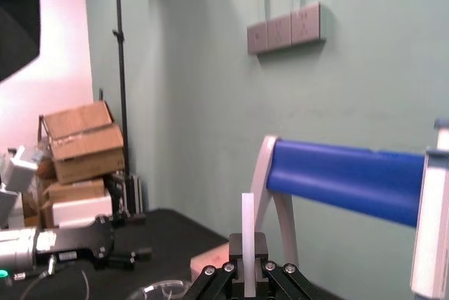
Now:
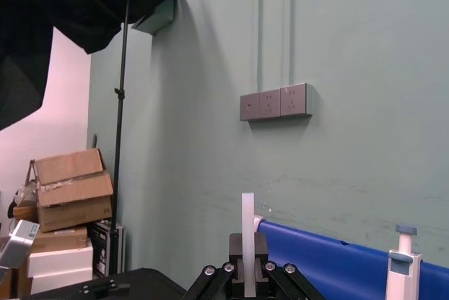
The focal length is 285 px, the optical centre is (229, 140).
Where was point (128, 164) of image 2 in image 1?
[137, 114]
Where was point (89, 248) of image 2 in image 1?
[108, 197]
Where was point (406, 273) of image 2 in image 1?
[447, 168]
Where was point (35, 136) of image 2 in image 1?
[41, 93]
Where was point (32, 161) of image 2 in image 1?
[40, 117]
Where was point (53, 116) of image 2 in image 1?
[55, 71]
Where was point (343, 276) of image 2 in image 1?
[370, 185]
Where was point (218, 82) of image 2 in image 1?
[222, 16]
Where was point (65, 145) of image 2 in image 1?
[72, 101]
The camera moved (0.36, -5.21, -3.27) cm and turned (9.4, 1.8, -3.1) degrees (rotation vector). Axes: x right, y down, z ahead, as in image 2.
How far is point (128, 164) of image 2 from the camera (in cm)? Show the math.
Match in image 1: (137, 114)
Lens distortion: small
Without the rotation = (137, 114) rotated by (-9.4, -1.8, 3.1) degrees = (128, 156)
Shift in y = 156 - 164 = -8 px, too small to triangulate
Depth by eye ≈ 173.6 cm
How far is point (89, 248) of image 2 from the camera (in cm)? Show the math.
Match in image 1: (108, 197)
Lens distortion: small
Without the rotation = (108, 197) rotated by (-9.4, -1.8, 3.1) degrees = (87, 242)
Shift in y = 242 - 248 = -6 px, too small to triangulate
Depth by eye ≈ 159.4 cm
